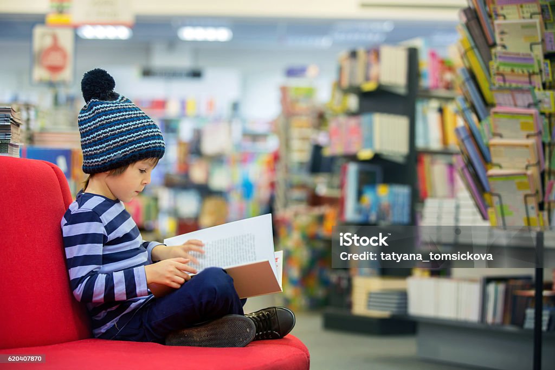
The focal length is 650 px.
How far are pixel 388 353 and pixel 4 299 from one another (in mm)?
2599

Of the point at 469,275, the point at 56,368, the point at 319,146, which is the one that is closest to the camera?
the point at 56,368

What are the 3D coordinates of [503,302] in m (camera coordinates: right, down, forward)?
(1.07, 0.56, 3.10)

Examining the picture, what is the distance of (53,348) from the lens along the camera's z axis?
1490mm

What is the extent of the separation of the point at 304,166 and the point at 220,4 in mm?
3037

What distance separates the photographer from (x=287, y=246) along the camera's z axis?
18.9ft

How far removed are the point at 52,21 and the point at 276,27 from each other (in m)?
3.39

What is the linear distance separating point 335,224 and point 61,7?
4.05 m

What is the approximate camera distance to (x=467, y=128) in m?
2.71

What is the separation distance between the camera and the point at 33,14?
8469 mm

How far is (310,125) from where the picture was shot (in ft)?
20.5

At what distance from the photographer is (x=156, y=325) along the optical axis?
158 centimetres

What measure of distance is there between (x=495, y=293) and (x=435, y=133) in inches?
79.8

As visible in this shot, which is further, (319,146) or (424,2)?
(424,2)

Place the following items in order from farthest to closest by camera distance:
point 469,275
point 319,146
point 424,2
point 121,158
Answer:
point 424,2 → point 319,146 → point 469,275 → point 121,158

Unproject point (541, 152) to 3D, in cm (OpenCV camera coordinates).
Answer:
(99, -12, 244)

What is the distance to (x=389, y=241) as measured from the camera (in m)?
2.71

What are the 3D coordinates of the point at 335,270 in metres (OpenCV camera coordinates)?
(0.44, 0.65, 4.95)

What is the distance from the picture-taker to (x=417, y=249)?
280cm

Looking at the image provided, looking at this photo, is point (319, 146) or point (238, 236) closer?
point (238, 236)

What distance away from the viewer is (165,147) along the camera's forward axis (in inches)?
67.2

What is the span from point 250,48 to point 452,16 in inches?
180

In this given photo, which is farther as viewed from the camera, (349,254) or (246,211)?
(246,211)
